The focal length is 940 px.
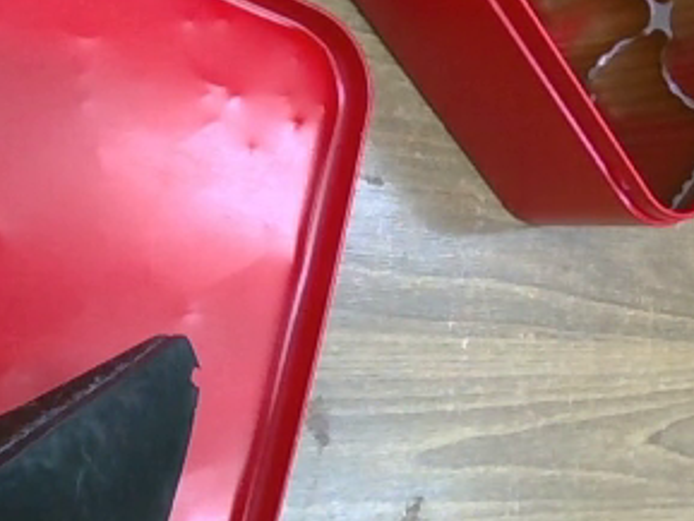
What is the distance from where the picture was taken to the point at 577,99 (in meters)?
0.23

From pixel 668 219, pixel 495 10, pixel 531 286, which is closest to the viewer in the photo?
pixel 495 10

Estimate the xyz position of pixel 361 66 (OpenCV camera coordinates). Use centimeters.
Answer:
(0.4, -5.3, 25.8)

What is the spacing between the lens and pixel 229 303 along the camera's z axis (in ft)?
0.82

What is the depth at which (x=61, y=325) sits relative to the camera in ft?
0.76

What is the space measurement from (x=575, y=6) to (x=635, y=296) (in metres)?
0.11

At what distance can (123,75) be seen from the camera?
0.24 metres

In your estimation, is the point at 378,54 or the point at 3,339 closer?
the point at 3,339

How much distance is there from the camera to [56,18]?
23.0 centimetres

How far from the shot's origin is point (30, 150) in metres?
0.23

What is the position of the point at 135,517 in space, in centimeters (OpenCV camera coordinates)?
(-2.8, 3.5, 13.4)

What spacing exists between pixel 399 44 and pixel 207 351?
99mm

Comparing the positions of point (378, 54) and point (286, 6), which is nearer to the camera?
point (286, 6)

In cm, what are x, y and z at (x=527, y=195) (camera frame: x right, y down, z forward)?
(5.4, -2.0, 27.8)

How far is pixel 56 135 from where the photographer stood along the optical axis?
0.756 feet

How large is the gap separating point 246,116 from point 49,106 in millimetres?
48

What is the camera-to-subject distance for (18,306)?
0.745 feet

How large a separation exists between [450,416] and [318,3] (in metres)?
0.13

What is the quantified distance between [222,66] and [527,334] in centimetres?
12.7

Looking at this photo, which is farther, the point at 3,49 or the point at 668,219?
the point at 668,219

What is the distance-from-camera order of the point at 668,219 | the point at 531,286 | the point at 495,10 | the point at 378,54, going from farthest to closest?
the point at 531,286
the point at 378,54
the point at 668,219
the point at 495,10

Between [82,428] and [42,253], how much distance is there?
120mm

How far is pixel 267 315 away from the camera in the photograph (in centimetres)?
25.6
